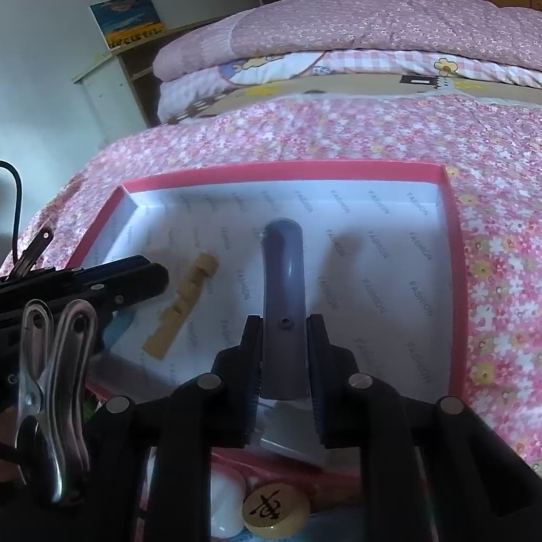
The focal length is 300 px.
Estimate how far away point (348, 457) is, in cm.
9.5
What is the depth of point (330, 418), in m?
0.068
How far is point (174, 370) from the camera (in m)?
0.161
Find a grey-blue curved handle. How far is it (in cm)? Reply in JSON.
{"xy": [285, 356], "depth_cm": 10.5}
